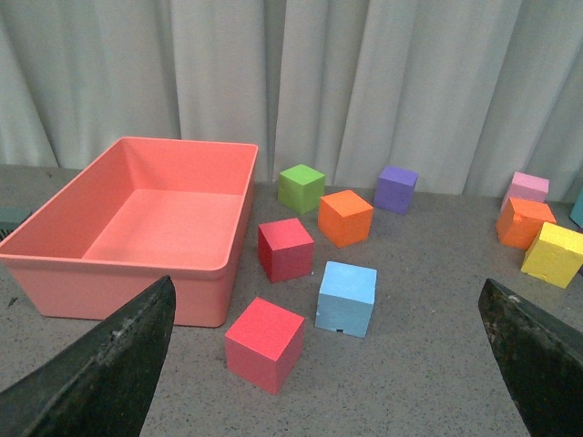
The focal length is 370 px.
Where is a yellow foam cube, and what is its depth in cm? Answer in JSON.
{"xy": [553, 259], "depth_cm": 51.5}
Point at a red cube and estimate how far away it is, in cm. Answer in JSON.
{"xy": [264, 341], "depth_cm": 35.0}
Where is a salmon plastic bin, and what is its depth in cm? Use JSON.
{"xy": [157, 208], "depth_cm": 64.3}
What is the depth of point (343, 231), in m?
0.56
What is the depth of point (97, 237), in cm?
56.3
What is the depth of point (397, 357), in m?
0.41
